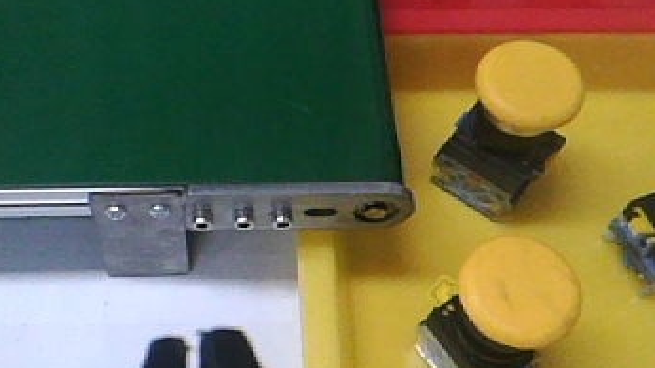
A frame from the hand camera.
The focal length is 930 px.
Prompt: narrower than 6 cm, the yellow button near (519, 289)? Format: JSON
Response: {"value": true}

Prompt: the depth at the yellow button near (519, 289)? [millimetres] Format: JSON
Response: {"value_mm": 298}

